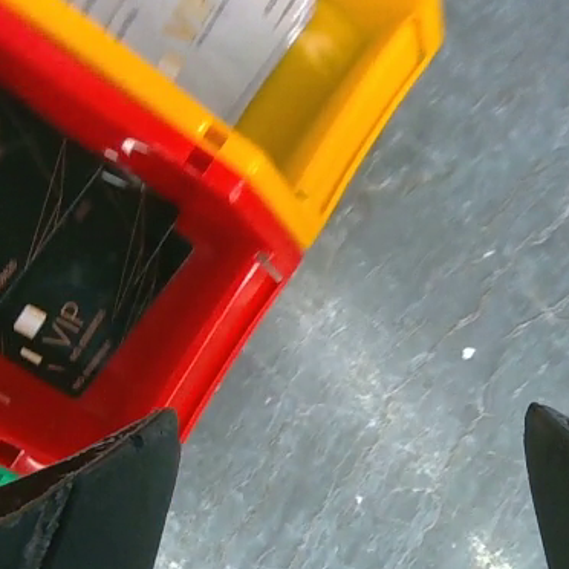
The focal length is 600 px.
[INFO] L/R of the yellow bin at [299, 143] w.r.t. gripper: Left
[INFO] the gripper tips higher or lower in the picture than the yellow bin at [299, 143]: Lower
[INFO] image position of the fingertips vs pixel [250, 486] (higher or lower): Higher
